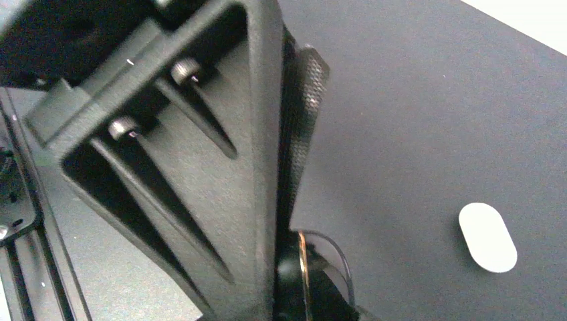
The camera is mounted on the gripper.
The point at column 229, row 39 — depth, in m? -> ~0.070 meters
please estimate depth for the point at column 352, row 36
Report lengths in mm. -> ~465 millimeters
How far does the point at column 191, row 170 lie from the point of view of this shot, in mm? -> ~77 millimeters
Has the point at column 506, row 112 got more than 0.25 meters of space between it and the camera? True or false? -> true
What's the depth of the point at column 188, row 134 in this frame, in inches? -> ~3.0 inches
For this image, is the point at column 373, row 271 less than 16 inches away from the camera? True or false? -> true
